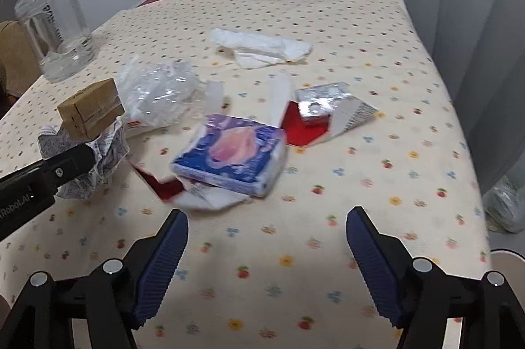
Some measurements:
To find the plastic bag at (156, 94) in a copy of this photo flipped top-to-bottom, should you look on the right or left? Left
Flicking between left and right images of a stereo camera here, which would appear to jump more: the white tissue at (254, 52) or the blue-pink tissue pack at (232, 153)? The blue-pink tissue pack
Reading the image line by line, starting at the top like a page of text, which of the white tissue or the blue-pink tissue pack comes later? The blue-pink tissue pack
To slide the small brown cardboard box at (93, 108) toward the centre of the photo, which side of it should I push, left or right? Left
